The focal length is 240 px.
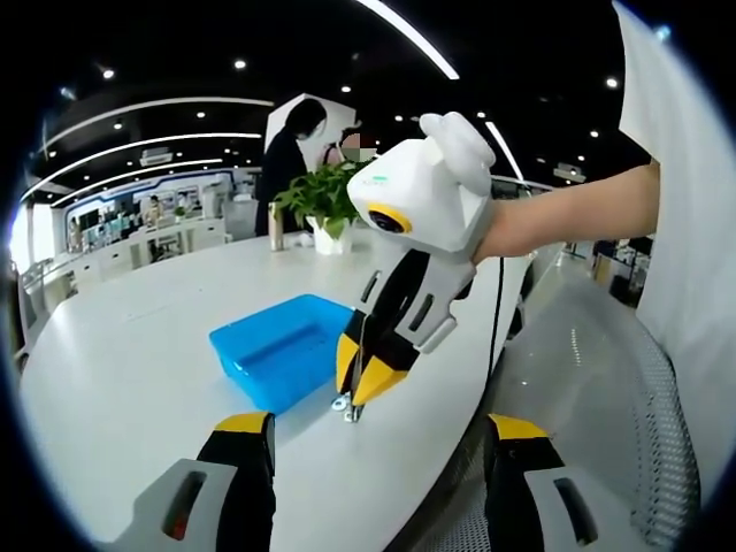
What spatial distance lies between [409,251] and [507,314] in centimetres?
38.0

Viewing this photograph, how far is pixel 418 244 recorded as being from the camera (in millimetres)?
146

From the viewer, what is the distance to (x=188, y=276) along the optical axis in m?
0.549

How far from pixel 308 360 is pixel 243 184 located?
18.336ft

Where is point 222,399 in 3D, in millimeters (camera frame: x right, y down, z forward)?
(-176, 112, 210)

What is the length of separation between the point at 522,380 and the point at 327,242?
707 millimetres

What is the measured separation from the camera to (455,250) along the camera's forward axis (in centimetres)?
12.9

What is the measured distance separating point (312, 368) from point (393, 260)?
5.44 inches

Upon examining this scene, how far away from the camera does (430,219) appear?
0.117m

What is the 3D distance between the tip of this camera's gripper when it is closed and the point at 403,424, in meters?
0.120

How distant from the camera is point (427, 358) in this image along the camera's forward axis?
0.319 m

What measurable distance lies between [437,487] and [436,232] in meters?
0.192

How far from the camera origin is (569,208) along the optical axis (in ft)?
0.515

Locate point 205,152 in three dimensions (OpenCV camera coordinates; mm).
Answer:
(-3547, -2945, 3233)

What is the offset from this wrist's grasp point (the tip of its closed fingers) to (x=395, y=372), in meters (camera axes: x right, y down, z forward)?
(0.006, -0.009, 0.043)

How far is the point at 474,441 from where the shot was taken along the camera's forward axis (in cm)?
19.5

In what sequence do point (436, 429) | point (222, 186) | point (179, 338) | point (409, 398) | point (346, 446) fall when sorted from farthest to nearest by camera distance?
point (222, 186) > point (179, 338) > point (409, 398) > point (436, 429) > point (346, 446)

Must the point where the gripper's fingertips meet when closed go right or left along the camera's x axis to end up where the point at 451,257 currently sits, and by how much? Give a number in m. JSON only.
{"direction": "right", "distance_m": 0.039}

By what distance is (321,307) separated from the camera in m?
0.346

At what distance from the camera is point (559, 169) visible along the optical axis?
3.509m

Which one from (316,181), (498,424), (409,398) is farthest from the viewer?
(316,181)

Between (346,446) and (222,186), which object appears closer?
(346,446)

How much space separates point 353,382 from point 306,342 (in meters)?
0.168

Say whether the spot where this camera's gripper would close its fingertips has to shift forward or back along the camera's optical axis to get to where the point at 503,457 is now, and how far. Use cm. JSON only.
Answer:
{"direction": "back", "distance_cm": 5.1}

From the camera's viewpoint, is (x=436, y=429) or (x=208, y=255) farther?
(x=208, y=255)

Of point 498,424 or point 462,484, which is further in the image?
point 462,484

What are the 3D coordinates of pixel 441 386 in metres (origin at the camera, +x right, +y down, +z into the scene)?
(0.070, 0.104, 0.267)
